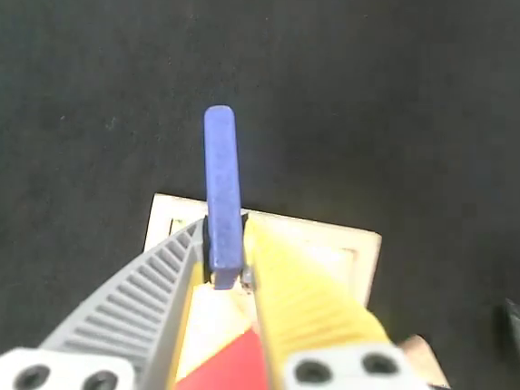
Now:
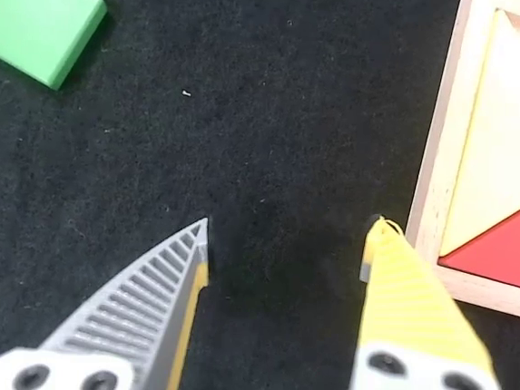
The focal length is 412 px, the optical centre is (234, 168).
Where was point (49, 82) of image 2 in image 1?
out of view
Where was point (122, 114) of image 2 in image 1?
out of view
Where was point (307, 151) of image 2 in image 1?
hidden
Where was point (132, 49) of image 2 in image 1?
out of view
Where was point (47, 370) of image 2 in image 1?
on the gripper
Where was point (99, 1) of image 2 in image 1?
out of view
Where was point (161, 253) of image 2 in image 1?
on the gripper
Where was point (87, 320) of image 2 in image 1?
on the gripper
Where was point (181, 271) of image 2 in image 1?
on the gripper
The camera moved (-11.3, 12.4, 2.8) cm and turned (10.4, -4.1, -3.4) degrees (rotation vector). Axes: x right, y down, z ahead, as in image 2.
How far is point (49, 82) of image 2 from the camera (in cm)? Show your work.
Same point in image 1: out of view, so can't triangulate
Depth by eye ≈ 14.2 cm
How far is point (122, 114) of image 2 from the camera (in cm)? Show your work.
Same point in image 1: out of view, so can't triangulate
Depth by eye ≈ 15.1 cm
